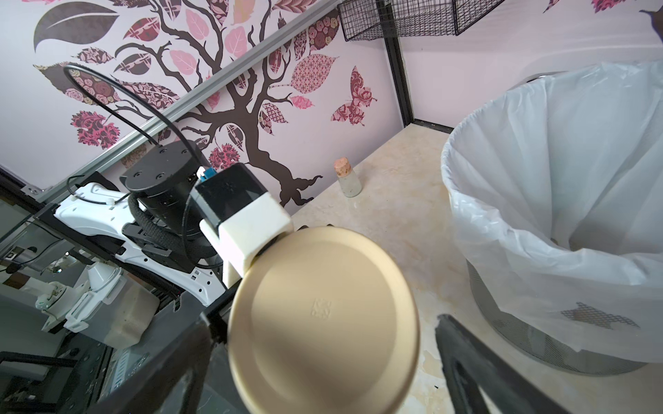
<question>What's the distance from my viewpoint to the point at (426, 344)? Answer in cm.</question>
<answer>40.7</answer>
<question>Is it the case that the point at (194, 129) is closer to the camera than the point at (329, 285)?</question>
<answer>No.</answer>
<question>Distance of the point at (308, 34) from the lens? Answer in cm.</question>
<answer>65.4</answer>
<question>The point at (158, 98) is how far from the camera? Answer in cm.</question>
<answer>57.1</answer>
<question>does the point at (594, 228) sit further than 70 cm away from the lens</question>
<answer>No.</answer>
